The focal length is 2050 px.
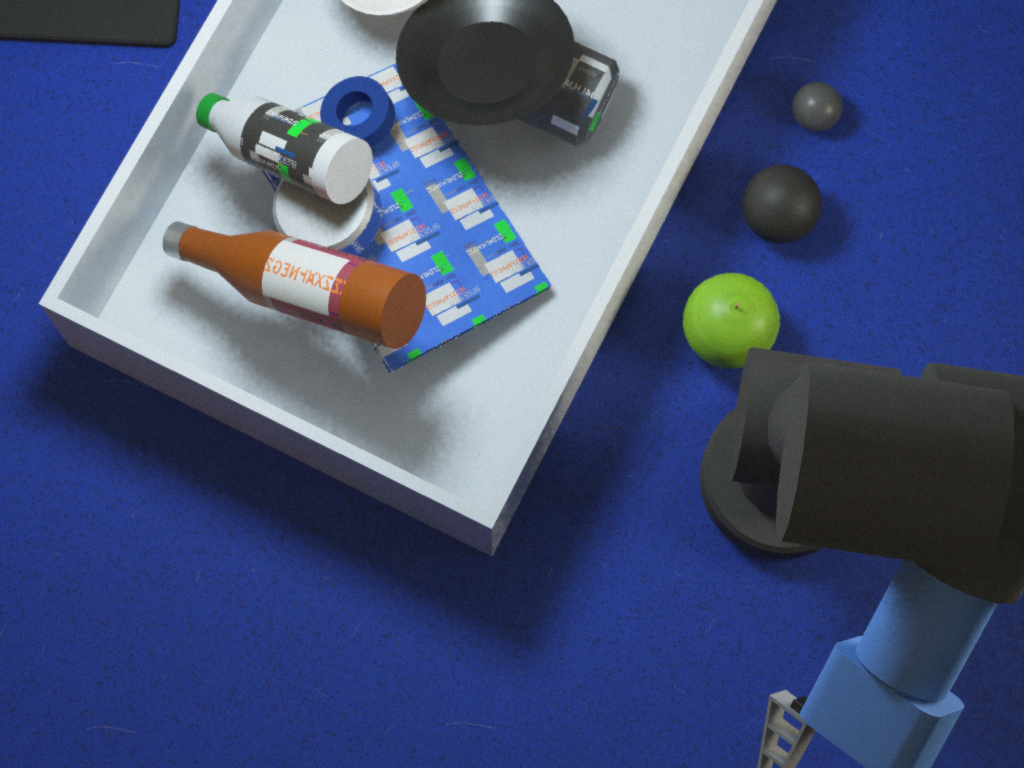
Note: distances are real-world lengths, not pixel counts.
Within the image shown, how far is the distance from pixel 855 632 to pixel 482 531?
32.4cm

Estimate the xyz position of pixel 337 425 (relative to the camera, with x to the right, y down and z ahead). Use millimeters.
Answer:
(-146, 35, 1709)

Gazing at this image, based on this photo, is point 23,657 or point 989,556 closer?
point 989,556

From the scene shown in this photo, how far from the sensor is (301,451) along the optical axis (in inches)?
65.30

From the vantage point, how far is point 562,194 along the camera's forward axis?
69.42 inches

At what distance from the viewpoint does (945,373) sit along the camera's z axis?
1.150 meters

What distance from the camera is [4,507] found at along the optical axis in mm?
1692

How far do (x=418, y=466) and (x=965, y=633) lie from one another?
62.7 cm

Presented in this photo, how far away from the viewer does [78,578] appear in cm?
167.7

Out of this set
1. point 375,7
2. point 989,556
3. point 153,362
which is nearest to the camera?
point 989,556

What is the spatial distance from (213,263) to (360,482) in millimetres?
212

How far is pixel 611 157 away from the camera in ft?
5.815

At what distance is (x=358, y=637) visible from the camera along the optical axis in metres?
1.666

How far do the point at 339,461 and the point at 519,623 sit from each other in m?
0.203

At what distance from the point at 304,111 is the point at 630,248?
311mm

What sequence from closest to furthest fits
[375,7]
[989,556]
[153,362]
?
[989,556], [153,362], [375,7]

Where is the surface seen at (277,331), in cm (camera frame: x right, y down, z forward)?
(-19.8, -4.4, 173.0)

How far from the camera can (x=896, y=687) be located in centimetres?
118.9

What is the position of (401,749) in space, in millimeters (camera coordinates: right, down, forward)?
(-89, 294, 1643)

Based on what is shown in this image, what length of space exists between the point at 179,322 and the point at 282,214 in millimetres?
150

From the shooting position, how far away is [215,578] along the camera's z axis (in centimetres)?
167.8

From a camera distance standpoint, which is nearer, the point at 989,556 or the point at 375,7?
the point at 989,556
